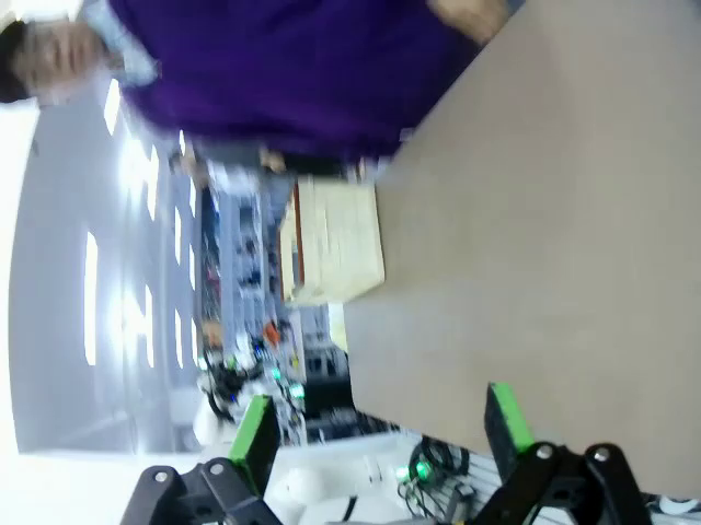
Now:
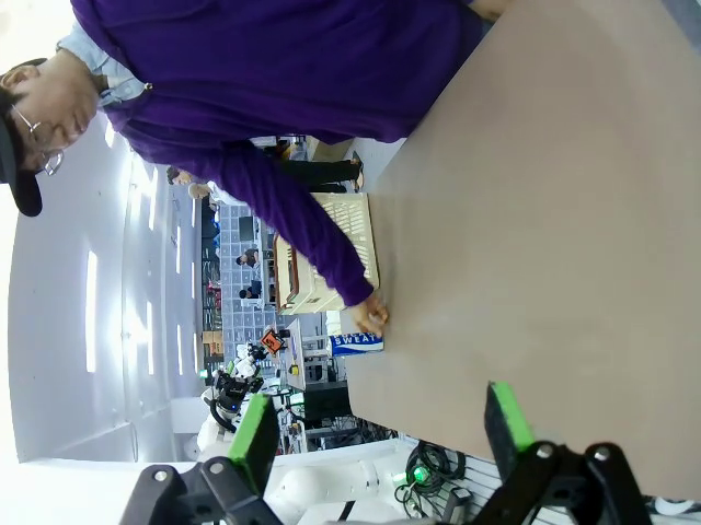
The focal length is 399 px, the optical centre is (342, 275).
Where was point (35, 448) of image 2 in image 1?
[35, 440]
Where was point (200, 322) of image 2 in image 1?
[200, 312]
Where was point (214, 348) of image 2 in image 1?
[213, 339]
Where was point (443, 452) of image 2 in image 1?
[446, 448]
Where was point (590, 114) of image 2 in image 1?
[608, 113]
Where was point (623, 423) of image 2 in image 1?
[634, 425]
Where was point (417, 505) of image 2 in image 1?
[420, 502]
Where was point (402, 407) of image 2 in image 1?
[406, 402]
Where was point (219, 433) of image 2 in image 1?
[218, 424]
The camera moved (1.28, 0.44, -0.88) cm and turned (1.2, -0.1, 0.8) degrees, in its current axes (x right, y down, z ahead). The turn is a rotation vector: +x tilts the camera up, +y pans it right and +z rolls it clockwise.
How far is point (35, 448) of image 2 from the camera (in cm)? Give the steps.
Match in image 1: (35, 440)
Lens distortion: too large to triangulate
Estimated depth ~ 179.2 cm
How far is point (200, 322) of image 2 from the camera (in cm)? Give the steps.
Match in image 1: (200, 312)
Lens distortion: small
With the camera's turn undone = (200, 312) rotated by (-1.2, 0.1, -0.8) degrees = (201, 322)
Disparity in x = 201 - 200 = 1 px, too small to triangulate
Estimated depth ~ 458.3 cm
